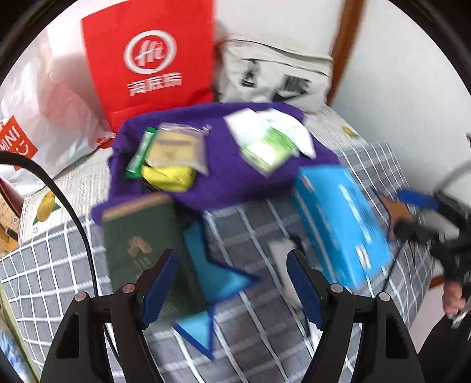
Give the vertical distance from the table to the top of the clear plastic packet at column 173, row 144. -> 4.5cm
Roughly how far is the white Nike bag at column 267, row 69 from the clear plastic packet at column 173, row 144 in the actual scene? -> 26.0cm
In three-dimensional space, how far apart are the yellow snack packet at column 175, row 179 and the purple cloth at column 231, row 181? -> 8.0cm
